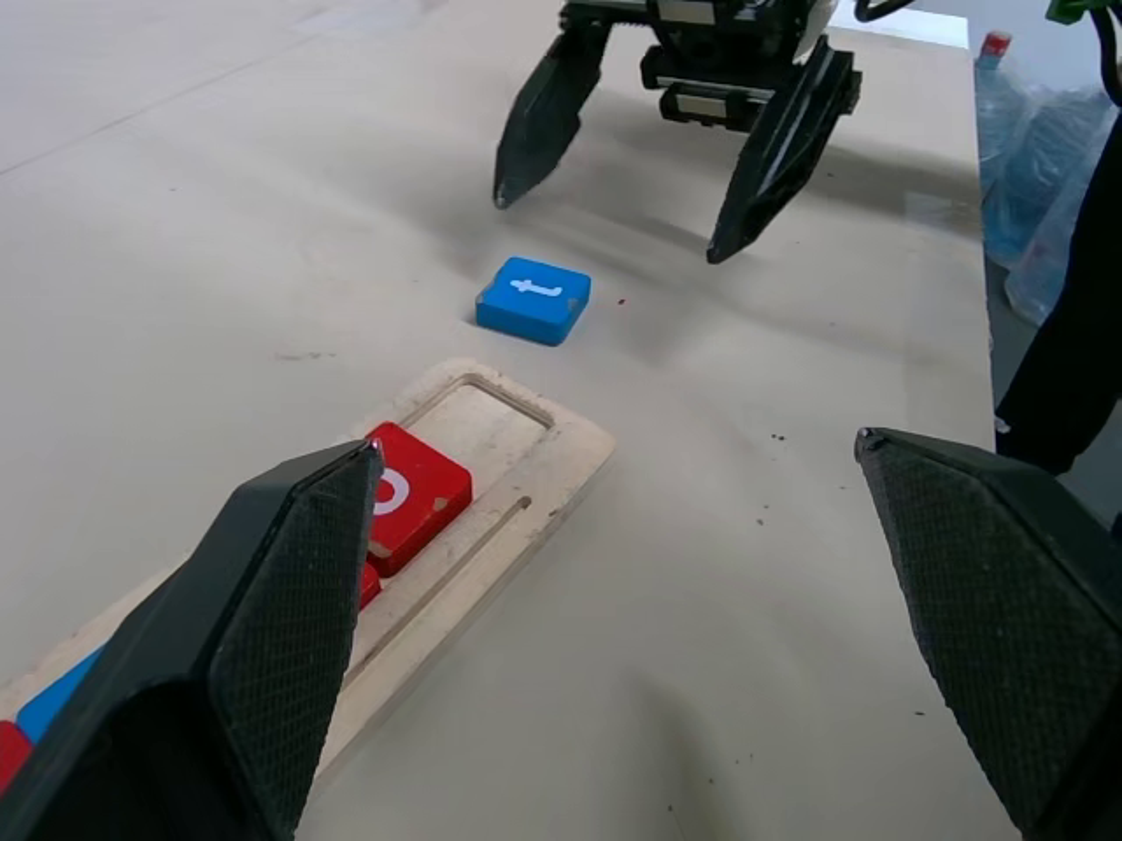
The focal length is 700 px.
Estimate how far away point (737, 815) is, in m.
0.127
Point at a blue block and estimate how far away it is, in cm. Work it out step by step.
Location: (535, 298)
Edges: (488, 287), (580, 313)
Size in the image = √((580 - 488)² + (313 - 287)²) = 96 px
True size ≈ 3.2 cm
Depth = focal length · true size / size in the image = 700 · 3.2 / 96 = 23.3 cm
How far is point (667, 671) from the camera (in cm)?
14.7
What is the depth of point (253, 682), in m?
0.062
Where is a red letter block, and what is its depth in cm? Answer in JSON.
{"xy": [423, 494], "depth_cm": 16.6}
